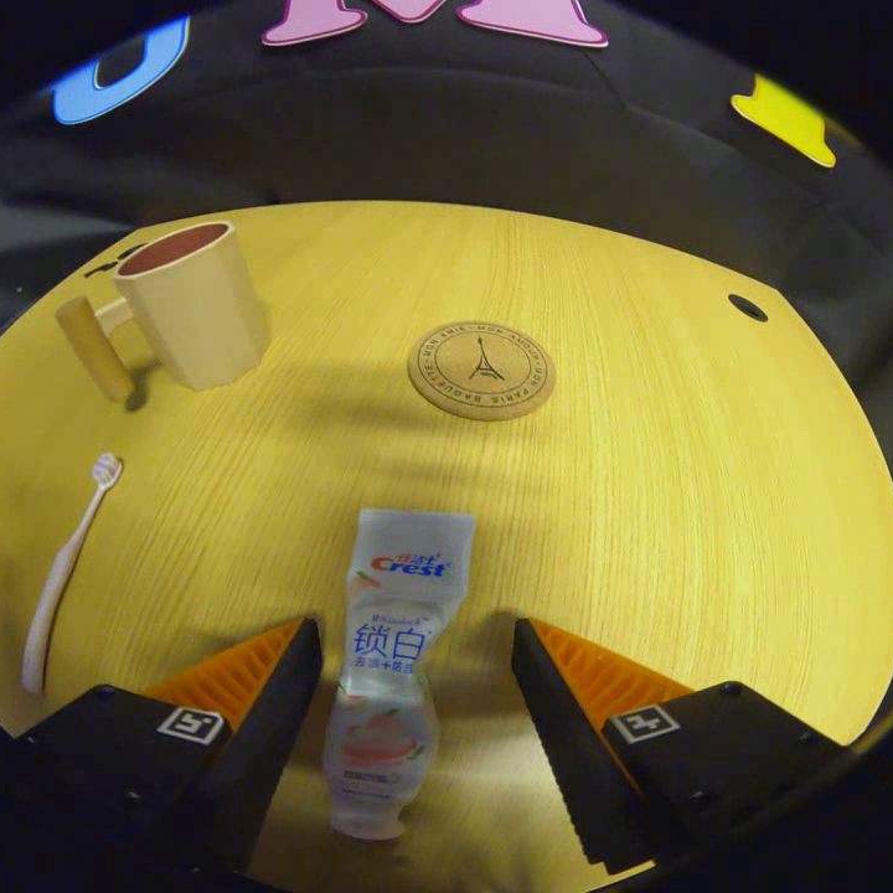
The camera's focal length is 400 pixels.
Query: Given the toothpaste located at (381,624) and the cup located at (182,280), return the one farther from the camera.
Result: The cup
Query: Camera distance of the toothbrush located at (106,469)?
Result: 195 mm
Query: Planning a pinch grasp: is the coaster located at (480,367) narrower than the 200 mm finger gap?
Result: Yes
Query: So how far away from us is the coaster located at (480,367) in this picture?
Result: 246 mm
